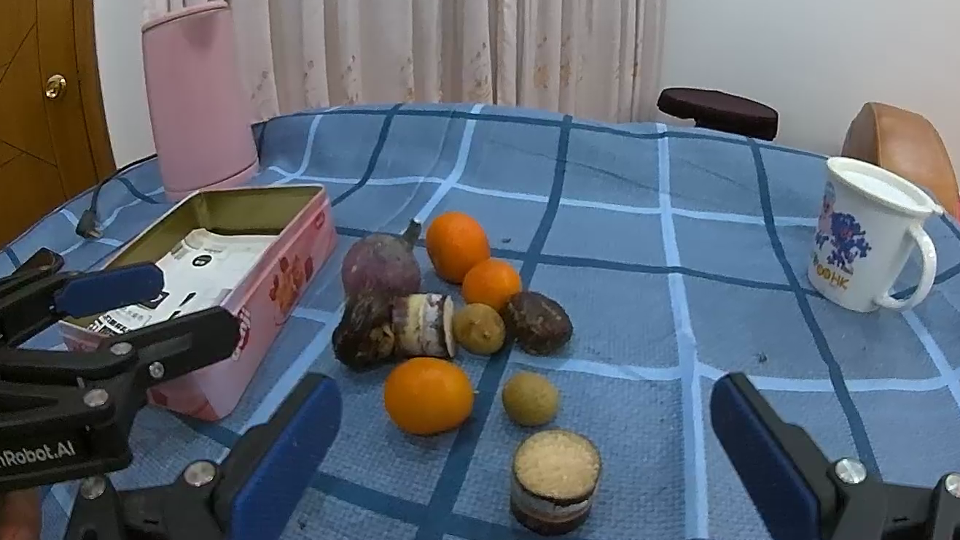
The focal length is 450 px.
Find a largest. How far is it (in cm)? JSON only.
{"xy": [457, 246], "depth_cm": 28.0}
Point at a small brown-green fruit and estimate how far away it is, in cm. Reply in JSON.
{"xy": [528, 398], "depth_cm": 19.0}
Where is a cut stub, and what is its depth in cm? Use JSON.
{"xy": [556, 481], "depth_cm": 14.2}
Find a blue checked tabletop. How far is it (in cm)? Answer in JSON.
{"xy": [682, 277], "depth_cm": 30.2}
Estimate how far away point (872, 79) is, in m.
1.679
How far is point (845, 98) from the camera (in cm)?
183.0
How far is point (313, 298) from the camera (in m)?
0.276
